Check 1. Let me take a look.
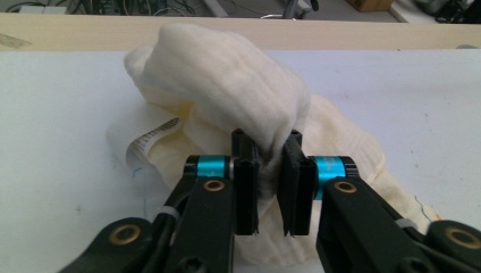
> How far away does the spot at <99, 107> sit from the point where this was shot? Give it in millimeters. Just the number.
168
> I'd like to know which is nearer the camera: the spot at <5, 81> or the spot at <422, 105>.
spot at <5, 81>
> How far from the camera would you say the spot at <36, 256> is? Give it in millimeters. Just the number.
113
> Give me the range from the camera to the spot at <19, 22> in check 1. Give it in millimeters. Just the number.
228
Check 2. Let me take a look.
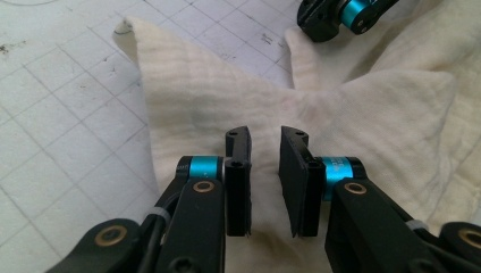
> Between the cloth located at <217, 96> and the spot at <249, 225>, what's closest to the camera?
spot at <249, 225>
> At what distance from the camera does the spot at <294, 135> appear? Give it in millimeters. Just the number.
92
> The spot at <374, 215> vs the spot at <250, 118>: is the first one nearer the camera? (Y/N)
Y
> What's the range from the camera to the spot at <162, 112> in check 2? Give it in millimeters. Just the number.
96
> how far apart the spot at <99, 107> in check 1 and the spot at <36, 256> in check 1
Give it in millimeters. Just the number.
93
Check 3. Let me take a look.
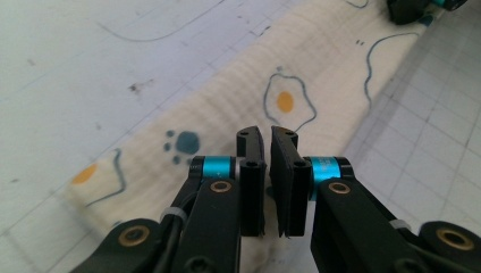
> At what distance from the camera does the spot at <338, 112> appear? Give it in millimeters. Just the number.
116
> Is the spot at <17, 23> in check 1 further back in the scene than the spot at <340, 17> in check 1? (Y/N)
N
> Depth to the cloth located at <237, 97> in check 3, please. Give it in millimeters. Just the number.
101
